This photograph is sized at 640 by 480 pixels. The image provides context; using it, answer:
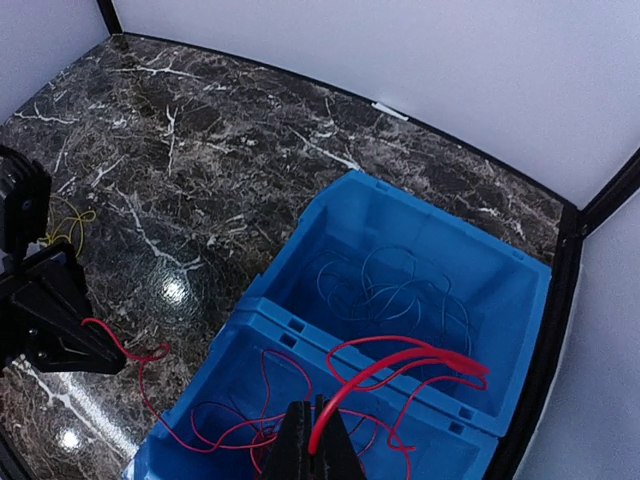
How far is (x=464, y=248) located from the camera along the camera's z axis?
0.284 m

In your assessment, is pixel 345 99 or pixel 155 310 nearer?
pixel 155 310

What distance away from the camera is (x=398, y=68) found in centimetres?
46.8

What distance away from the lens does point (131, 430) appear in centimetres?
28.8

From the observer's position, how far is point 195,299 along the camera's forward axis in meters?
0.362

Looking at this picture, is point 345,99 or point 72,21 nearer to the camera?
point 345,99

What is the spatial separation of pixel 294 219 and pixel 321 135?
0.148m

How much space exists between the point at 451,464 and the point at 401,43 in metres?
0.508

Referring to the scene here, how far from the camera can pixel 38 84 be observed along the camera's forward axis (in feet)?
2.102

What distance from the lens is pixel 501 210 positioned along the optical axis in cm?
41.5

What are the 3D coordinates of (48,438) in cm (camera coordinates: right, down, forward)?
(-30.6, 23.1, 27.2)

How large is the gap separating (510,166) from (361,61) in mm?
293

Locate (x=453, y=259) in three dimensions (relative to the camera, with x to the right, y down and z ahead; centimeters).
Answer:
(13.5, 1.8, 30.4)

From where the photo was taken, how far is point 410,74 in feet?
1.528

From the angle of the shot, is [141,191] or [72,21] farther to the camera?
[72,21]

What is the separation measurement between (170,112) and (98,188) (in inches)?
6.98

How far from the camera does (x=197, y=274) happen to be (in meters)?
0.376

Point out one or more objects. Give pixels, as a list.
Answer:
- thin blue wire [390,290]
